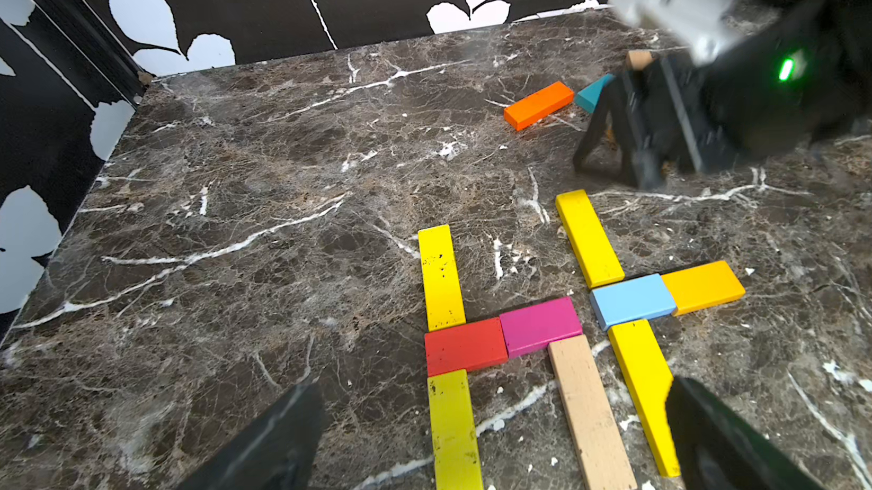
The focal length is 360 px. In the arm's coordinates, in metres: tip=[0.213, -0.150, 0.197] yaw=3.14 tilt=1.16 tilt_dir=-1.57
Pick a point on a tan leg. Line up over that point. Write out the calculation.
Tan leg: at (589, 416)
Going straight down, the gripper lands at: (490, 463)
Gap right in the picture ≈ 0.067 m
Gap up in the picture ≈ 0.023 m
Picture right, in the arm's axes = (cos(yaw), sin(yaw)) = (cos(3.14), sin(3.14)) = (-1.000, 0.002)
Picture up, in the arm's axes = (-sin(yaw), cos(yaw)) = (-0.002, -1.000)
Move = gap right × picture right + gap up × picture up = 0.067 × (-1.000, 0.002) + 0.023 × (-0.002, -1.000) = (-0.067, -0.023) m
Goal = tip + move = (0.213, -0.150) + (-0.067, -0.023) = (0.146, -0.173) m
Length of the move = √((-0.067)² + (-0.023)²) = 0.071 m
Already lined up (within 0.02 m)? 0.071 ≥ 0.02, so no
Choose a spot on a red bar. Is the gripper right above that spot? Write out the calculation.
Red bar: at (465, 345)
Going straight down, the gripper lands at: (490, 463)
Gap right in the picture ≈ -0.018 m
Gap up in the picture ≈ 0.068 m
Picture right, in the arm's axes = (cos(yaw), sin(yaw)) = (cos(3.14), sin(3.14)) = (-1.000, 0.002)
Picture up, in the arm's axes = (-sin(yaw), cos(yaw)) = (-0.002, -1.000)
Move = gap right × picture right + gap up × picture up = -0.018 × (-1.000, 0.002) + 0.068 × (-0.002, -1.000) = (0.018, -0.068) m
Goal = tip + move = (0.213, -0.150) + (0.018, -0.068) = (0.231, -0.218) m
Length of the move = √(0.018² + (-0.068)²) = 0.070 m
Lined up (within 0.02 m)? 0.070 ≥ 0.02, so no
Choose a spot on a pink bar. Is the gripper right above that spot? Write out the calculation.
Pink bar: at (539, 325)
Going straight down, the gripper lands at: (490, 463)
Gap right in the picture ≈ 0.039 m
Gap up in the picture ≈ 0.081 m
Picture right, in the arm's axes = (cos(yaw), sin(yaw)) = (cos(3.14), sin(3.14)) = (-1.000, 0.002)
Picture up, in the arm's axes = (-sin(yaw), cos(yaw)) = (-0.002, -1.000)
Move = gap right × picture right + gap up × picture up = 0.039 × (-1.000, 0.002) + 0.081 × (-0.002, -1.000) = (-0.039, -0.081) m
Goal = tip + move = (0.213, -0.150) + (-0.039, -0.081) = (0.174, -0.231) m
Length of the move = √((-0.039)² + (-0.081)²) = 0.090 m
Lined up (within 0.02 m)? 0.090 ≥ 0.02, so no
